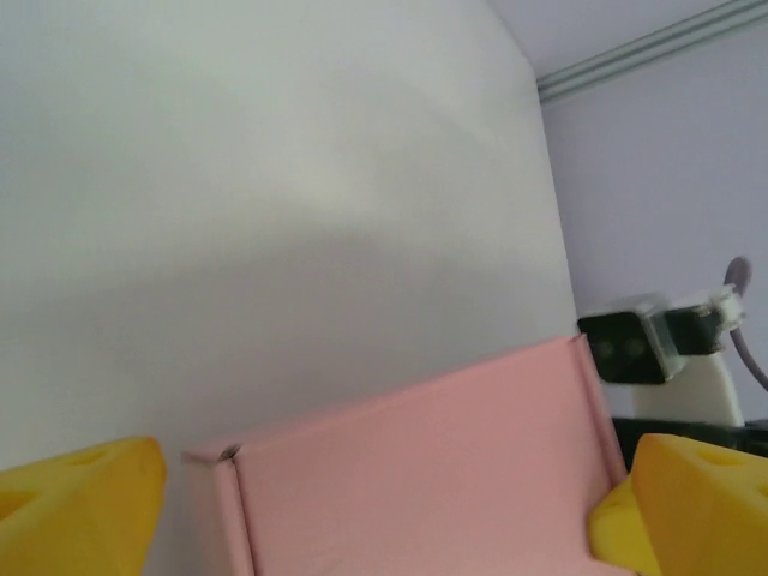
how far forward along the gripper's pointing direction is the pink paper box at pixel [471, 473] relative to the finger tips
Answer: Around 37 mm to go.
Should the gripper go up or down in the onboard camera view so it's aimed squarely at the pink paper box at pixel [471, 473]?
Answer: It's down.
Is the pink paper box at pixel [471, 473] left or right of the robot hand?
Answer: Pretty sure it's right.
